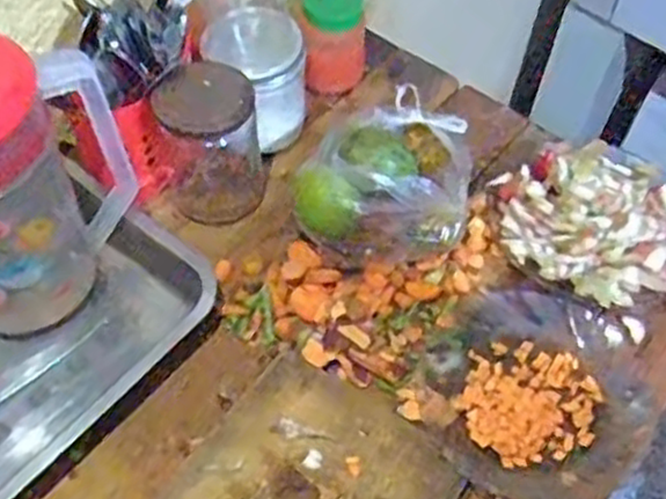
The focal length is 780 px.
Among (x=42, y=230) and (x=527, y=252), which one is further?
(x=527, y=252)

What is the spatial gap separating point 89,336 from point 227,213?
0.561 ft

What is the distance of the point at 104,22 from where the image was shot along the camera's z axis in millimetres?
639

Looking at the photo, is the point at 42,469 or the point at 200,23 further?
the point at 200,23

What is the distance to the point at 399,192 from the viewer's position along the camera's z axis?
2.126 ft

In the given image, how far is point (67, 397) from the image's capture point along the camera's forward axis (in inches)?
24.92

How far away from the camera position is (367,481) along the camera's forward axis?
57.0 centimetres

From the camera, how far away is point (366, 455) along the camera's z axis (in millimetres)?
585

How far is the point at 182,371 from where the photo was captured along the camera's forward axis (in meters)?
0.645

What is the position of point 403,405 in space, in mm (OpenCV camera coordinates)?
(57, 125, 621)

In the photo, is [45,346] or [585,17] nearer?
[45,346]

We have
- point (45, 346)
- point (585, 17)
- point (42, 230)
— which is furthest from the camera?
point (585, 17)

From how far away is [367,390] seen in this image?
63.2 centimetres

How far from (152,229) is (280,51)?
21.0 centimetres

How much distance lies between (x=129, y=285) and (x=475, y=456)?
0.318 m

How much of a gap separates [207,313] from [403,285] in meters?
0.172

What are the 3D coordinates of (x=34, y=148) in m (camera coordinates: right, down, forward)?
(-0.201, -0.068, 0.538)

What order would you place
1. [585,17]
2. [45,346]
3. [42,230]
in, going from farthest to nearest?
[585,17]
[45,346]
[42,230]

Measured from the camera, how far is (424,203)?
2.165 ft

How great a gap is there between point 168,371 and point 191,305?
2.26 inches

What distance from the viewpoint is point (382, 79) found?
875mm

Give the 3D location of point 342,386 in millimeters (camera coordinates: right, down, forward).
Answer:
(8, 111, 631)

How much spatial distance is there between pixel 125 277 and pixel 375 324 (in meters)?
0.216
